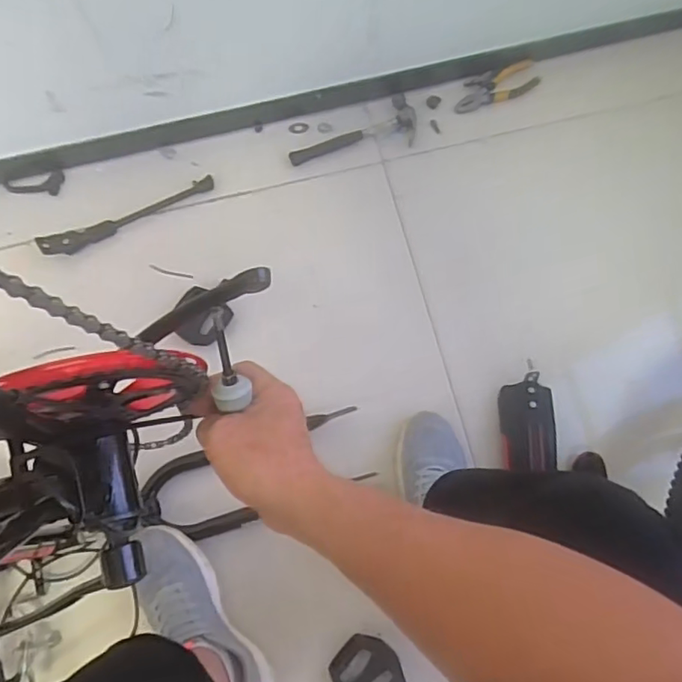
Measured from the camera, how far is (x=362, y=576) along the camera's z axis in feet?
1.10

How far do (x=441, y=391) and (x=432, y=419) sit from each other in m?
0.07

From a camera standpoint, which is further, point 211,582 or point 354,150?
point 354,150

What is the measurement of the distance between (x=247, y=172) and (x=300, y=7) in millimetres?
256

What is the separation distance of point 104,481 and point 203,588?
437 mm

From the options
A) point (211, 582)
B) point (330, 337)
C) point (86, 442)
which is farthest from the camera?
point (330, 337)

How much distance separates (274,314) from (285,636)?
1.525 ft

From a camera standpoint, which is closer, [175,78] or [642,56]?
[175,78]

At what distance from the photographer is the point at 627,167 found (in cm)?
105.3

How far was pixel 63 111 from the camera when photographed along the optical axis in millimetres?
856

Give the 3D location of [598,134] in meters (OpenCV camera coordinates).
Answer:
(0.458, -0.366, 1.029)

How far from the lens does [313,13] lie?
0.83 metres

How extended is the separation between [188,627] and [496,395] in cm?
51.6

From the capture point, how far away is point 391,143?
96.3cm

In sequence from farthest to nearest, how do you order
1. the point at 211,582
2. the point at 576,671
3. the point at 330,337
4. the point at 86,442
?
the point at 330,337
the point at 211,582
the point at 86,442
the point at 576,671

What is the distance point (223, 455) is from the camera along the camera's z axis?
38.0cm

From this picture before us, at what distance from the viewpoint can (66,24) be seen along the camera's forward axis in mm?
753

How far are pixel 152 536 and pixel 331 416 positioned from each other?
293 mm

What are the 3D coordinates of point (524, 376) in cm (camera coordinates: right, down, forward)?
(26.7, 5.2, 84.2)

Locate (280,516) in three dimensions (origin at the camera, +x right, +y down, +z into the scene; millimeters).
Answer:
(-37, 109, 359)

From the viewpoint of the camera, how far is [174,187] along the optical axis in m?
0.95

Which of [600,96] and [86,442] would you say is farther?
[600,96]

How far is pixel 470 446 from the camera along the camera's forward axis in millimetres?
841
